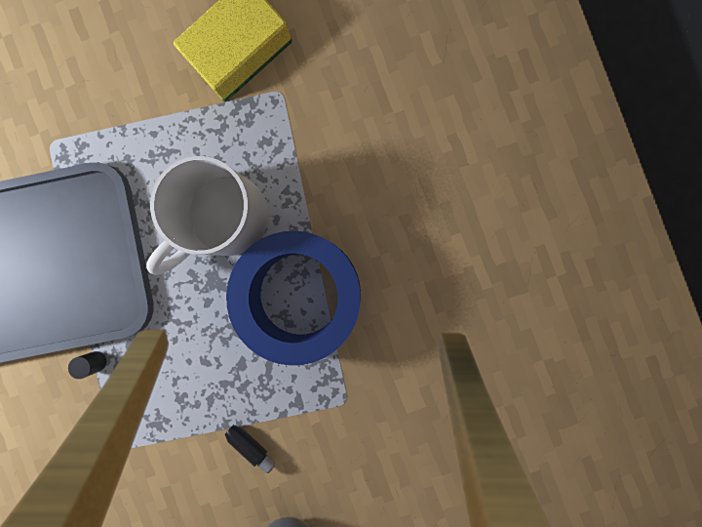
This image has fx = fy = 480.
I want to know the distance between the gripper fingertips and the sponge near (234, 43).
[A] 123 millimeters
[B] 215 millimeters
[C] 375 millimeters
C
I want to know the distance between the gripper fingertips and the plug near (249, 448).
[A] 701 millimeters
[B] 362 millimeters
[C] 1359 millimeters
B
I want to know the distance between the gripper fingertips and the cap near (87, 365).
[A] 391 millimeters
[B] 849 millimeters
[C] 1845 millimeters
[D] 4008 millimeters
A
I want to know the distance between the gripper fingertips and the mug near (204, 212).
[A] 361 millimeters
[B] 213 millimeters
A
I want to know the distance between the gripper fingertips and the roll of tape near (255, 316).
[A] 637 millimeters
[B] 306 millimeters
B
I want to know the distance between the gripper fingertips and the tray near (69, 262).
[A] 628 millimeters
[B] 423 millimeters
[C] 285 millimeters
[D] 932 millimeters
B
